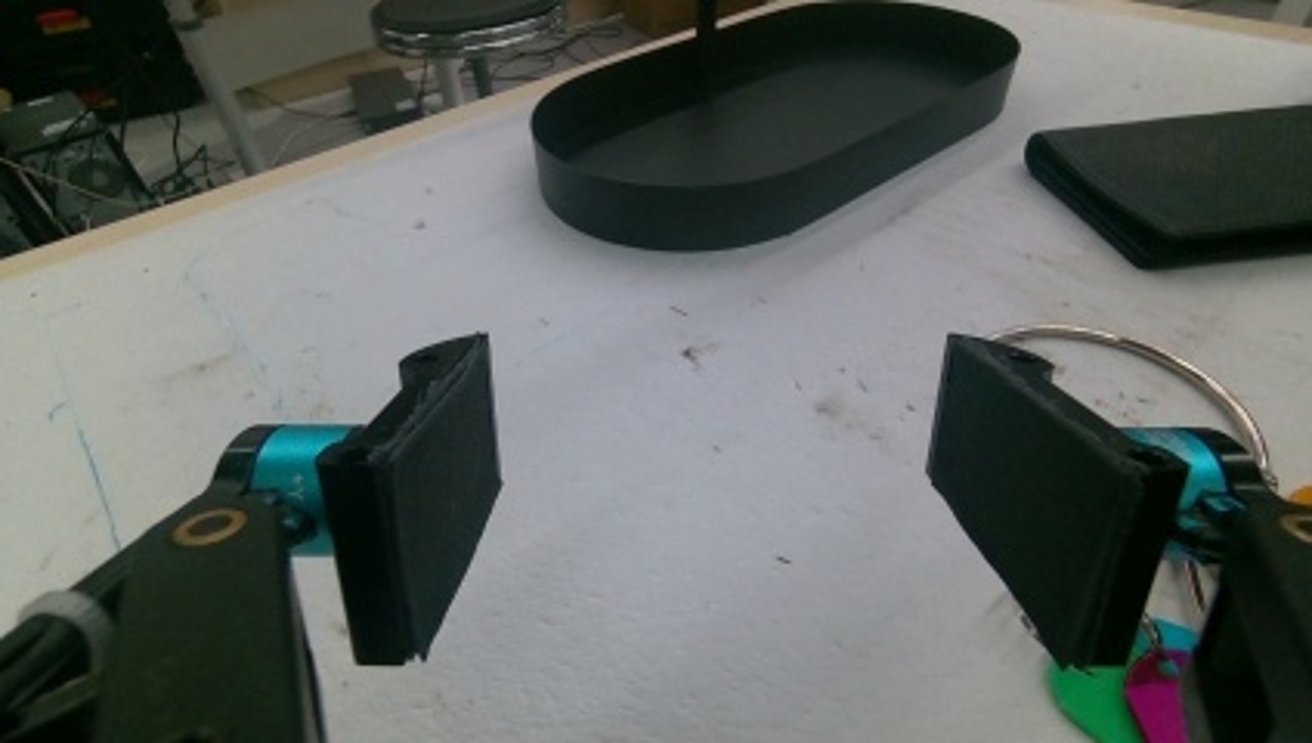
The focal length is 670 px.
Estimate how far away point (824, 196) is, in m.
0.29
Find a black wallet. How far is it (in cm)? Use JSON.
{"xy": [1186, 187], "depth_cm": 27.2}
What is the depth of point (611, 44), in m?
2.45
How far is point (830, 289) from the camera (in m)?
0.26
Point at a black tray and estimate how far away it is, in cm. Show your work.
Pixel: (713, 140)
Edge pixels: (537, 145), (1000, 107)
Size in the image = sqrt((1000 - 537)^2 + (145 - 107)^2) = 465 px
True size: about 24.3 cm
Depth = focal length * true size / size in the image = 670 * 24.3 / 465 = 35.0 cm
